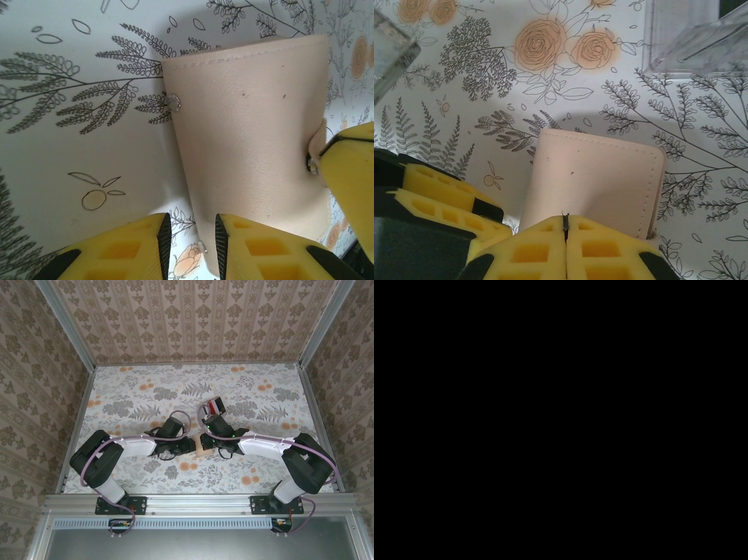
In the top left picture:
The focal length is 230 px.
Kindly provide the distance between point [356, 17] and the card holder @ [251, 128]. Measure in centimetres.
19.4
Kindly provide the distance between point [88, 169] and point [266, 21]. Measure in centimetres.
11.6
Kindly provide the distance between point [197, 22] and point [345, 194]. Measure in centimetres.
8.7
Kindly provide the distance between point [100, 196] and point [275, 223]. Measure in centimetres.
7.4
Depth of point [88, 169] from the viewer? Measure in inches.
3.1
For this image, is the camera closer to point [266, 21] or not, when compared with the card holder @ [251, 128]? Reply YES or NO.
NO
